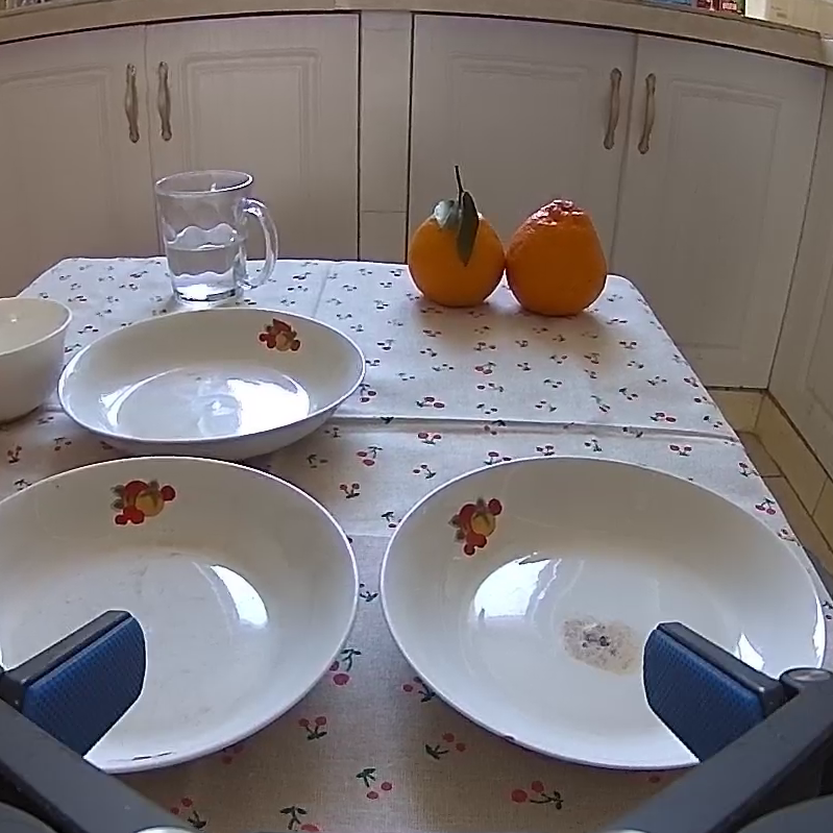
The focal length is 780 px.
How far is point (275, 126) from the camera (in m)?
1.24
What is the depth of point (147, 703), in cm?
27.0
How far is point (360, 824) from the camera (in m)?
0.23
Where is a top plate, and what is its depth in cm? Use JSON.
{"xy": [212, 381], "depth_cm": 49.6}
